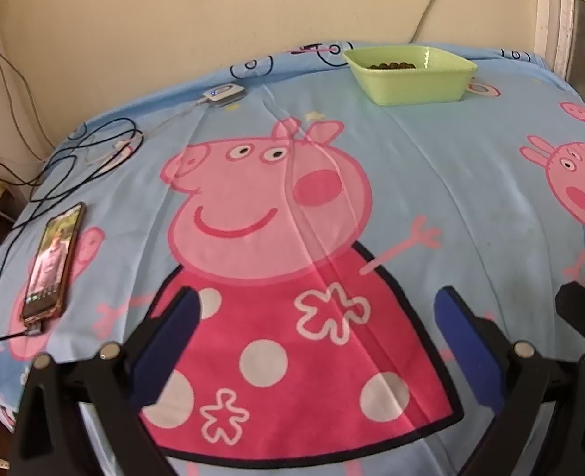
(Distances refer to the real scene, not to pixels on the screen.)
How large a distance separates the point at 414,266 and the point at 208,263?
0.146m

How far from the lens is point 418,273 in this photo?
170 mm

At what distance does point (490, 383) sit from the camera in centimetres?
6.0

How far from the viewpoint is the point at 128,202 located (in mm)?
285

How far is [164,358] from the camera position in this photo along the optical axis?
80 mm

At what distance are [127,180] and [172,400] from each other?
0.918 ft

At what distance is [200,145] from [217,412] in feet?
1.003

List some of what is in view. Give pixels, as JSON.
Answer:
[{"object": "thin black cable", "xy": [75, 161]}, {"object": "smartphone", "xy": [52, 261]}]

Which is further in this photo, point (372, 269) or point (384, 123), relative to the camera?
point (384, 123)

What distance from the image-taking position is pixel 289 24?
42.4cm

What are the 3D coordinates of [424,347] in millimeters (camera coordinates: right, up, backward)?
(72, -63, -139)

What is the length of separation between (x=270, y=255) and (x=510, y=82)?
1.722ft

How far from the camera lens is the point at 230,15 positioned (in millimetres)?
402

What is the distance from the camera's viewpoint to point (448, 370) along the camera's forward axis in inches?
5.00

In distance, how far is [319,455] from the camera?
115 mm

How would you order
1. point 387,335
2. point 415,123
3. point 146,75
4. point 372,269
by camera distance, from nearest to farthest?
point 387,335 → point 372,269 → point 415,123 → point 146,75

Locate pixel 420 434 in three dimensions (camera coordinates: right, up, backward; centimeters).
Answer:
(6.1, -10.2, -11.0)

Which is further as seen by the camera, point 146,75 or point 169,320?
point 146,75
